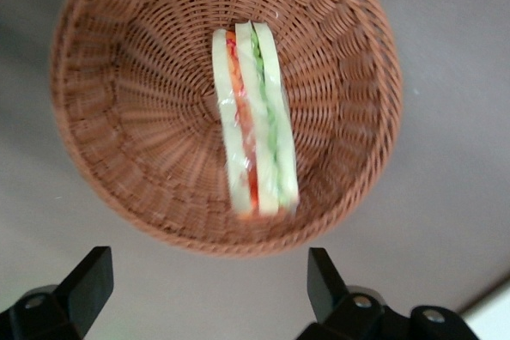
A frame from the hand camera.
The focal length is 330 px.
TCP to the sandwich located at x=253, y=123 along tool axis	8.0 cm
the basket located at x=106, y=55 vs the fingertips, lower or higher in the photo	Higher
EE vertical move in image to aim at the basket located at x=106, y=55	Up
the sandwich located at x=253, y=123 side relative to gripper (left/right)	Right
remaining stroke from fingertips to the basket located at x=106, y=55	16.1 cm
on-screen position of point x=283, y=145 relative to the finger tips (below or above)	Above
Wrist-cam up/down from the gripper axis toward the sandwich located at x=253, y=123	Up
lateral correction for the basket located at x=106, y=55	Left
